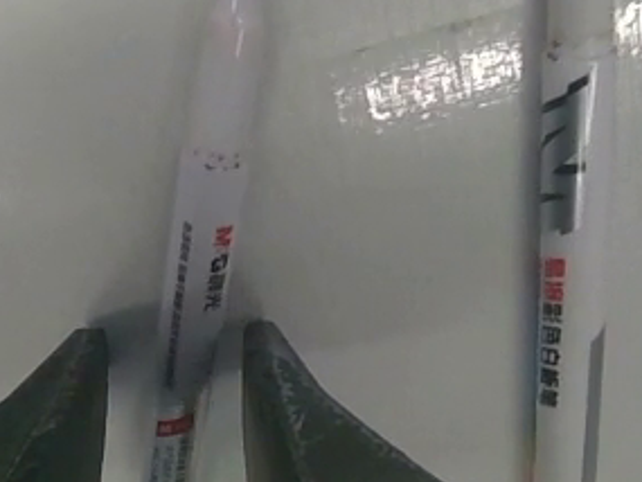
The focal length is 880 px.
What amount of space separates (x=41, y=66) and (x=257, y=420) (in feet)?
0.191

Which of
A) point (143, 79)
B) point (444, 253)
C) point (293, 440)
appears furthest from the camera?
point (444, 253)

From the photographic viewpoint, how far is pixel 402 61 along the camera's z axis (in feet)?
0.417

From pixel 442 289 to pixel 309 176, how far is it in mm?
31

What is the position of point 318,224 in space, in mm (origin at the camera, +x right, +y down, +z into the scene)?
(-1, -3, 139)

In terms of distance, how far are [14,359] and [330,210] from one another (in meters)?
0.060

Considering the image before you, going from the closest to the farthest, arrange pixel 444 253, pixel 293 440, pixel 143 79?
pixel 293 440 < pixel 143 79 < pixel 444 253

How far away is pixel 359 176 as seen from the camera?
0.136m

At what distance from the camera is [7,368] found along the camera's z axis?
0.147m

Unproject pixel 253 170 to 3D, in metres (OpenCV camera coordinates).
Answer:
(-0.011, -0.011, 0.133)

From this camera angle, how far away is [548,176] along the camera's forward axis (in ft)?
0.439

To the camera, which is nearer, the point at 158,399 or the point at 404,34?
the point at 404,34

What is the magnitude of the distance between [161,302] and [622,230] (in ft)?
0.245

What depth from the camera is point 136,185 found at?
13.2cm

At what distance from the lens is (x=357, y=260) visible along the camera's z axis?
14.3cm

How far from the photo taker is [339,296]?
146mm

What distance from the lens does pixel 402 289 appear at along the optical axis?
147 millimetres

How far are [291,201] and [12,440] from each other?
0.196ft

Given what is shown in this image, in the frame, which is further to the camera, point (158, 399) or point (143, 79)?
point (158, 399)

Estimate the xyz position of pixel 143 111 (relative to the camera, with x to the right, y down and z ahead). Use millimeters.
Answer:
(-26, -19, 126)

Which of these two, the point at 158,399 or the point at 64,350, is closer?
the point at 64,350

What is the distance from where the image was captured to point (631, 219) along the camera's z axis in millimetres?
144
